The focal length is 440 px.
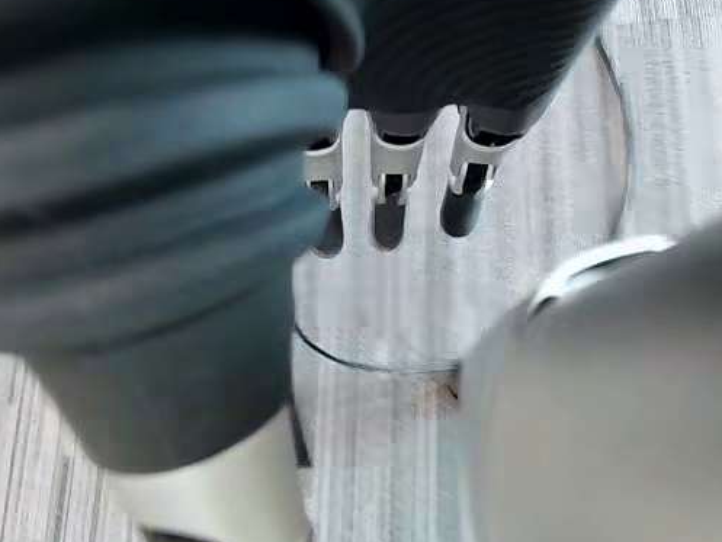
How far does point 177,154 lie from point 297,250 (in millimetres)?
23

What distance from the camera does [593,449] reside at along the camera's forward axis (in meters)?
0.105

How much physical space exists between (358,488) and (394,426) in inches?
3.65

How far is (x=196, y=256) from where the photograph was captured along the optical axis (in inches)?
2.06

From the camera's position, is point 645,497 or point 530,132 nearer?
point 645,497

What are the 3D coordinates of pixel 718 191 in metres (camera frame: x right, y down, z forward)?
(0.400, -0.090, 0.498)

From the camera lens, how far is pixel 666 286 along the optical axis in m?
0.132

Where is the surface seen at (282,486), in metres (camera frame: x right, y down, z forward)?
(-0.013, 0.036, 0.073)

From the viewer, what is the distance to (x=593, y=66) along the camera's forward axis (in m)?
0.557

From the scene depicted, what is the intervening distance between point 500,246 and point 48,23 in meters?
0.557

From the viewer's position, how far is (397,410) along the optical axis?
0.560m

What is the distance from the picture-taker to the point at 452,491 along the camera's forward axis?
52.7 cm

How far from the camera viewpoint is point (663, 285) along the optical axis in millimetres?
134

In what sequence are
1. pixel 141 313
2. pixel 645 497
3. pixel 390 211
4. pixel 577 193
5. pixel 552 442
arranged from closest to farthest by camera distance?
1. pixel 141 313
2. pixel 645 497
3. pixel 552 442
4. pixel 390 211
5. pixel 577 193

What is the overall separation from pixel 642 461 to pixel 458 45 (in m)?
0.089

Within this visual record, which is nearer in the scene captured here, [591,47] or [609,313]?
[609,313]

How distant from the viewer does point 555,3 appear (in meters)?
0.072

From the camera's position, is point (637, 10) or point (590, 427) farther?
point (637, 10)

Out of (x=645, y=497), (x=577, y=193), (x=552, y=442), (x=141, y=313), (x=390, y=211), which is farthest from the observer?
(x=577, y=193)

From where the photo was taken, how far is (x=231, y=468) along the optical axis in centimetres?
6.3

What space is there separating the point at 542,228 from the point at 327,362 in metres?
0.327

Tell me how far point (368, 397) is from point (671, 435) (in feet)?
1.569

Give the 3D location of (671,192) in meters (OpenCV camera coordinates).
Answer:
(0.357, -0.090, 0.511)
